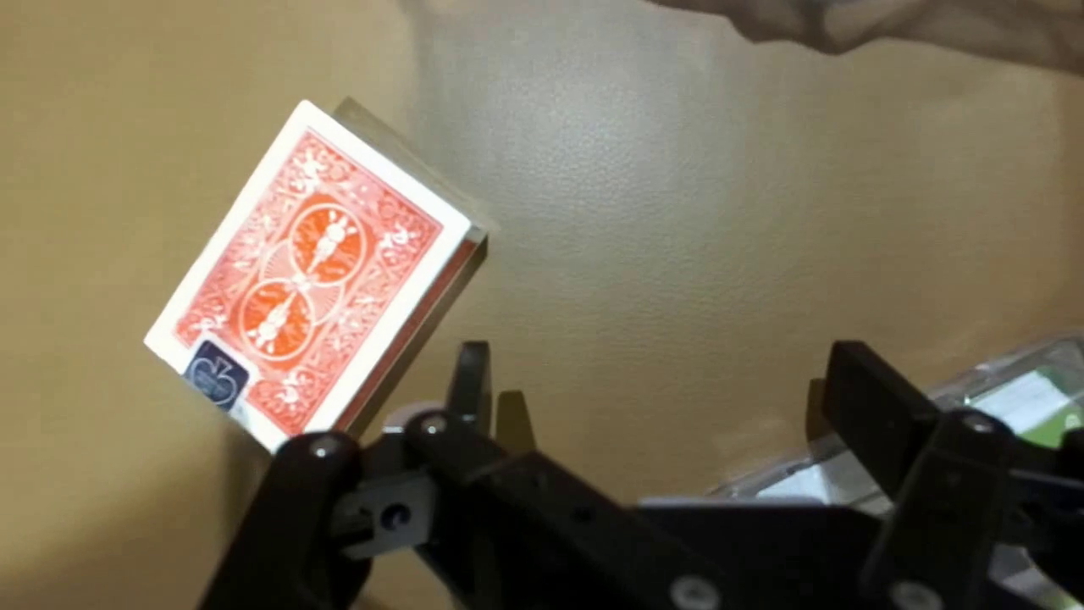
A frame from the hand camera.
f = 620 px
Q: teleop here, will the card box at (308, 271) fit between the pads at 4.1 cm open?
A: No
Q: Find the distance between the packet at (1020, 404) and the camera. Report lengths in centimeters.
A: 17.3
